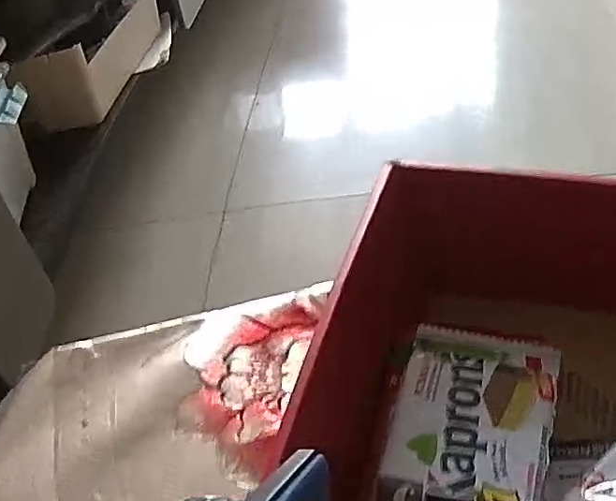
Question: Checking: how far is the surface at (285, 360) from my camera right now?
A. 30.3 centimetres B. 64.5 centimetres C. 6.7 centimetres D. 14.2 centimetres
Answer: A. 30.3 centimetres

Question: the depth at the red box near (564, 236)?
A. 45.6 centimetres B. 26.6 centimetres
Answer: B. 26.6 centimetres

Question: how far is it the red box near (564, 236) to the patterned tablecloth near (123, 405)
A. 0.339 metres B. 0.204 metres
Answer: B. 0.204 metres

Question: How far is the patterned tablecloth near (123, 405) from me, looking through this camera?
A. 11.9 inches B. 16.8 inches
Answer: A. 11.9 inches

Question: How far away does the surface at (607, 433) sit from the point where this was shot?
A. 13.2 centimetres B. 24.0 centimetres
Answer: B. 24.0 centimetres

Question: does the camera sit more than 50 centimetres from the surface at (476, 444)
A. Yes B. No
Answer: B. No

